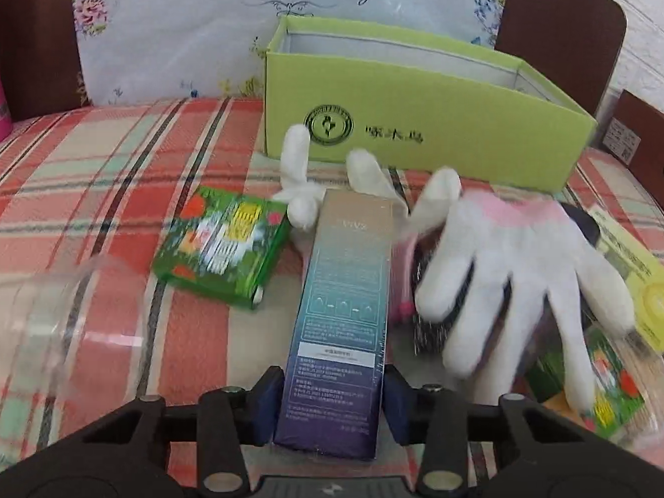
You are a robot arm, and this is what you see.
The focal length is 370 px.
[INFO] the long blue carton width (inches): 1.4
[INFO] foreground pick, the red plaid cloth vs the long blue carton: long blue carton
